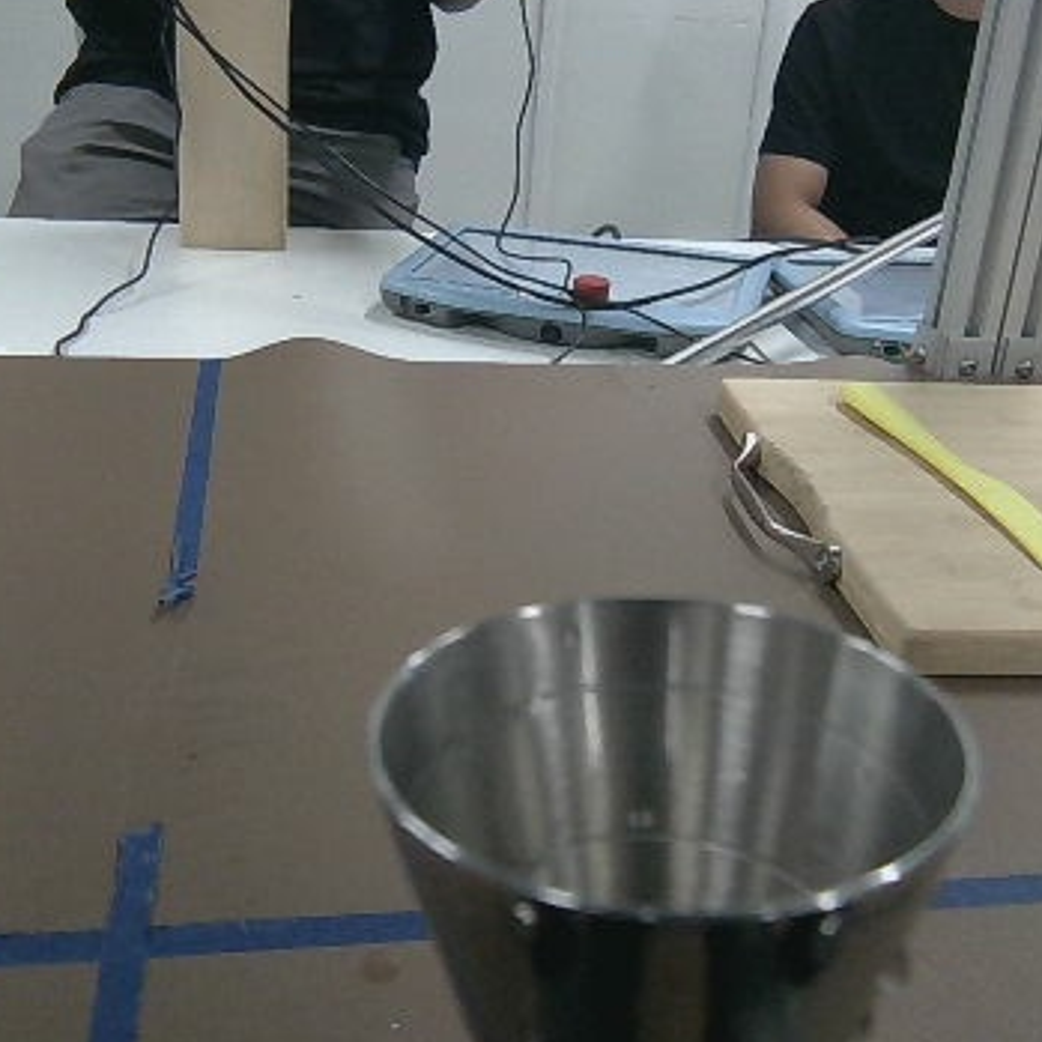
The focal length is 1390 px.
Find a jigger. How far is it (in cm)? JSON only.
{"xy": [682, 819], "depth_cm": 19.2}
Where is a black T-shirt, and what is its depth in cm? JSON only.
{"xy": [873, 76], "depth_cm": 181.3}
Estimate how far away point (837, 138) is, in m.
1.829
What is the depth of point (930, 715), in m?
0.176
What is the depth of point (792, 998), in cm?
15.5
